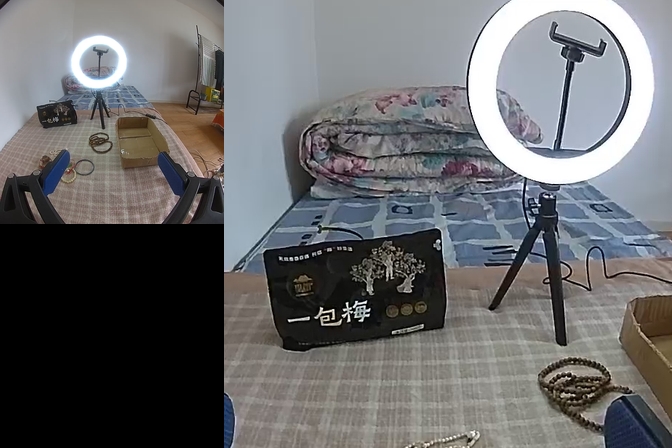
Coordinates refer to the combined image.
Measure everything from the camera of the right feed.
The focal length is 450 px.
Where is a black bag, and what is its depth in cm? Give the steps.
Position in the image: (357, 297)
Endpoints: (270, 301), (445, 277)
Span in pixels = √((445 - 270)² + (301 - 277)²) = 177 px
Real span ≈ 23.6 cm
Depth = focal length · real span / span in pixels = 450 · 23.6 / 177 = 60.0 cm
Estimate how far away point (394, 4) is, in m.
1.561
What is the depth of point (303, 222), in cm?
118.1
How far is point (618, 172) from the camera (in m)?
1.837
